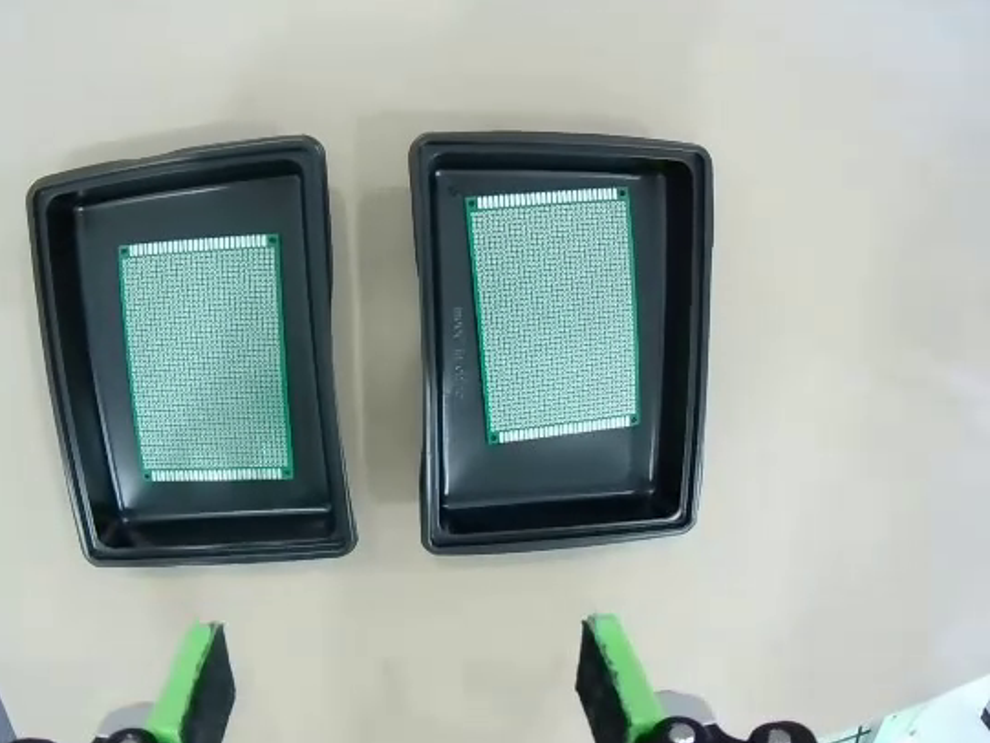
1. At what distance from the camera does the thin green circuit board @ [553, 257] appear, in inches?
11.8 inches.
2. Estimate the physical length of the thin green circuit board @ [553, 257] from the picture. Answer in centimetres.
12.0 centimetres.
